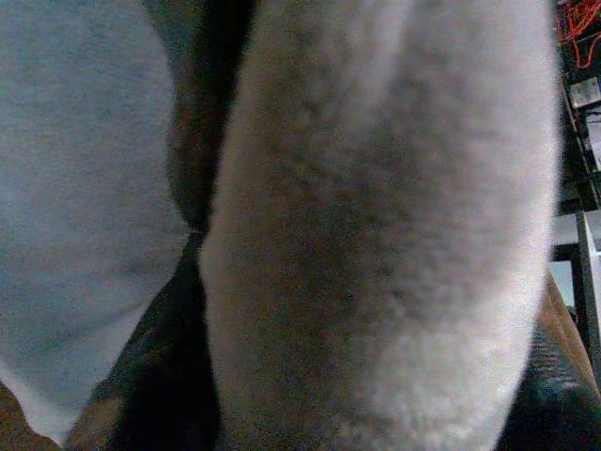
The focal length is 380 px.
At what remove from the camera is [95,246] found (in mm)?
89

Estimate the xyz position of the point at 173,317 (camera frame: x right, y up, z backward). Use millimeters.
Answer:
(-21, -16, -63)

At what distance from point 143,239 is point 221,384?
0.045 m

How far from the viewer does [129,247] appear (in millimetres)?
90

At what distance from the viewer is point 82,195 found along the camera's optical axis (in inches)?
3.20

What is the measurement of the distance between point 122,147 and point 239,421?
5.6cm

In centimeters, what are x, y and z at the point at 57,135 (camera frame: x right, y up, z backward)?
(-4.7, 1.7, -7.4)

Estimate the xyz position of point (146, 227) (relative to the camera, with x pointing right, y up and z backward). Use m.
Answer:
(-0.035, -0.001, -0.087)

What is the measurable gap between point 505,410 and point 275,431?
0.111ft

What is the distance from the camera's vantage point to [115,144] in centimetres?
7.6

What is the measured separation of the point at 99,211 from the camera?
0.275ft

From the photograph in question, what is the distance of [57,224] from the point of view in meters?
0.085

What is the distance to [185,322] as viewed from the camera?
0.062m

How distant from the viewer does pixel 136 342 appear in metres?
0.061

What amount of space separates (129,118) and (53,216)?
0.097 feet

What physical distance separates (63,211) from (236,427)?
6.0 cm

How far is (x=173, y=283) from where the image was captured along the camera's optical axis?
0.226ft

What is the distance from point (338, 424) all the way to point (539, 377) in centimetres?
3.1
